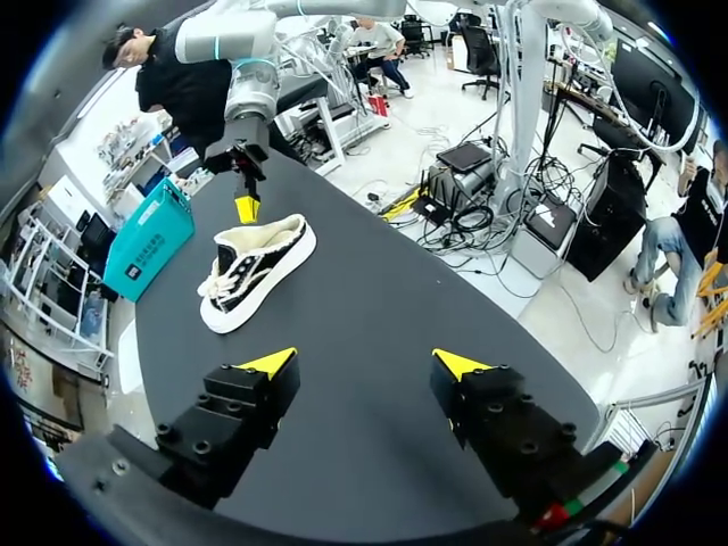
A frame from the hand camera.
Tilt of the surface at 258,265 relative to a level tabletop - 87°
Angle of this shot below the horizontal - 59°
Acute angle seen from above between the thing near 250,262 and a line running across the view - 48°
